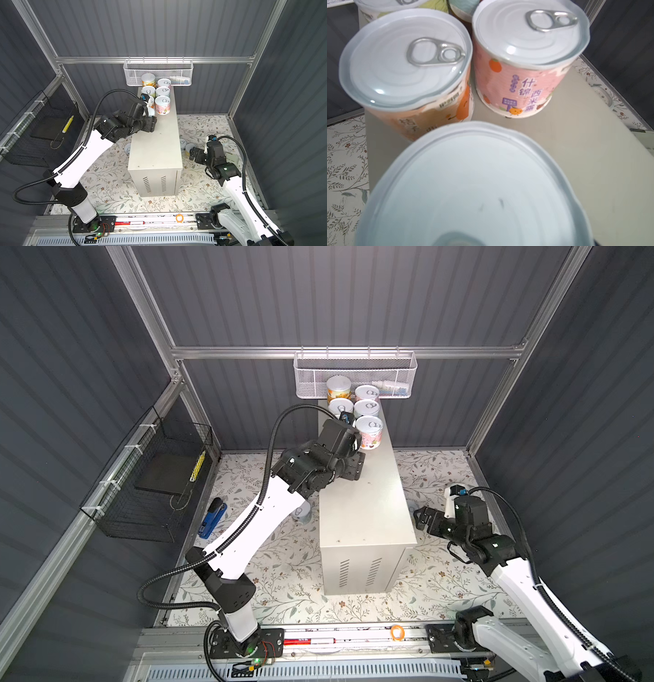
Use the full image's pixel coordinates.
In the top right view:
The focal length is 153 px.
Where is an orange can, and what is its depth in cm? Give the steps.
Location: (405, 67)
Opposite edges: (350, 96), (472, 50)
Size in pixels = √((472 - 350)² + (96 - 50)²) = 130 px
Actual size ≈ 6.8 cm
Depth = focal length × actual size / size in pixels = 153 × 6.8 / 130 = 8.0 cm
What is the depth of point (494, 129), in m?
0.068
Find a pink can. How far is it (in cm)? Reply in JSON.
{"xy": [531, 50], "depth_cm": 9.1}
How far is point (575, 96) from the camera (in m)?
0.146
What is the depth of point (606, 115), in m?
0.136
